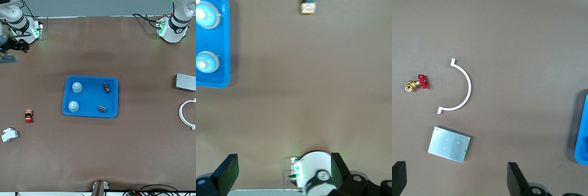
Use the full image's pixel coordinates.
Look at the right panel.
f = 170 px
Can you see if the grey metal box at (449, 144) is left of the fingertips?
Yes

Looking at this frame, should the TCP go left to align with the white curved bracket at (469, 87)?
No

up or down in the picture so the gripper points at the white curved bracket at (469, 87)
Up

